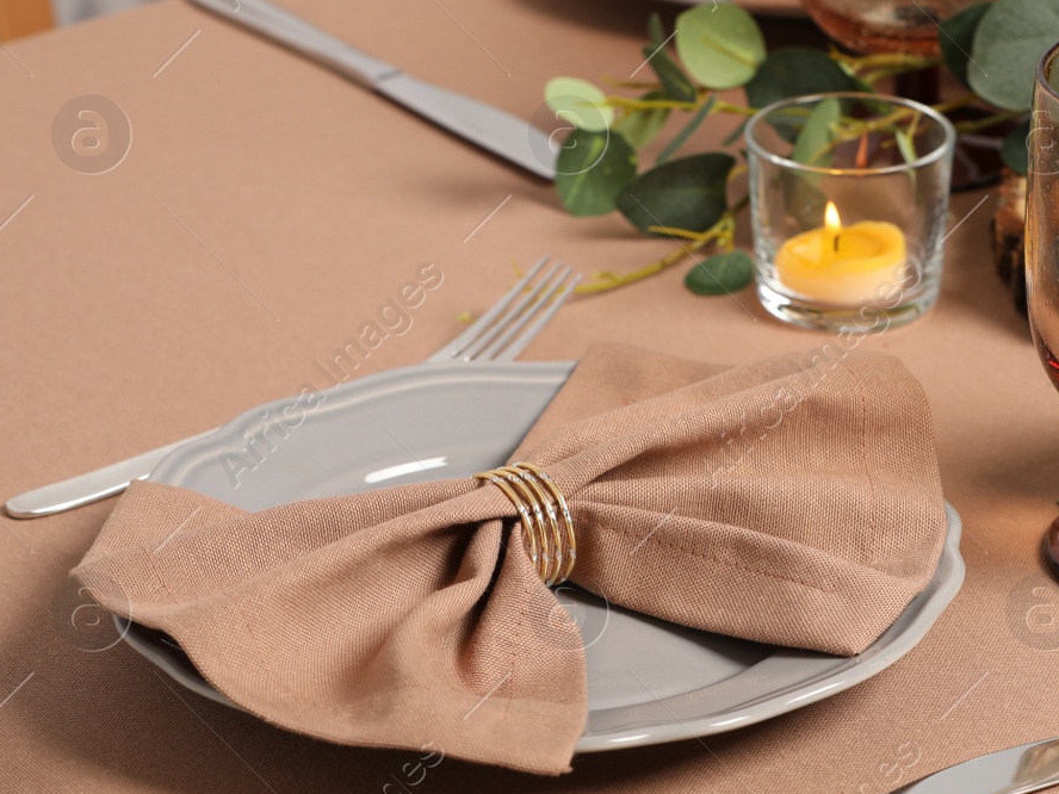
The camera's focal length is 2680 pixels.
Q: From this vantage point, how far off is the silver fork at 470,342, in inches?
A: 34.4
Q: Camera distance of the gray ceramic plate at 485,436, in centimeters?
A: 78.9
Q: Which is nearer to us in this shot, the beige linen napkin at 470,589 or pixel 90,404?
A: beige linen napkin at 470,589
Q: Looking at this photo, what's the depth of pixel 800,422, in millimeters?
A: 754
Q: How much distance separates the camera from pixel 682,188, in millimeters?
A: 942
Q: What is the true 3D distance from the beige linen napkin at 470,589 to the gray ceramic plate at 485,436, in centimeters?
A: 10.8
